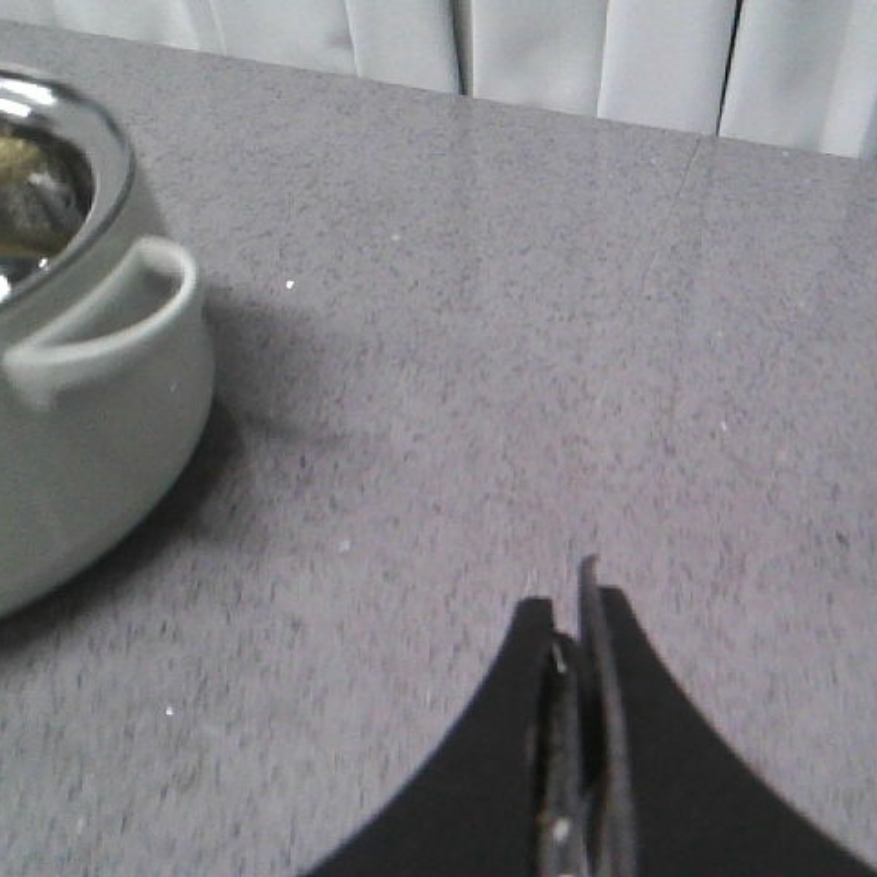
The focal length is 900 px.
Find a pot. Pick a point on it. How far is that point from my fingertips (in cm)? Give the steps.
Where the fingertips would meet: at (580, 664), depth ≈ 11.7 cm
Pot: at (94, 342), depth ≈ 28.2 cm
Forward = object depth - fingertip depth = 28.2 - 11.7 = 16.5 cm
Right of the fingertips ≈ -14.7 cm
Down from the fingertips ≈ -5.5 cm
Distance = √(forward² + right² + down²) = √(16.5² + (-14.7)² + (-5.5)²) = 22.8 cm
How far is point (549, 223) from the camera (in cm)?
57.6
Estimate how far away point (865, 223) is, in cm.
59.0
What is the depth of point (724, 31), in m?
0.619
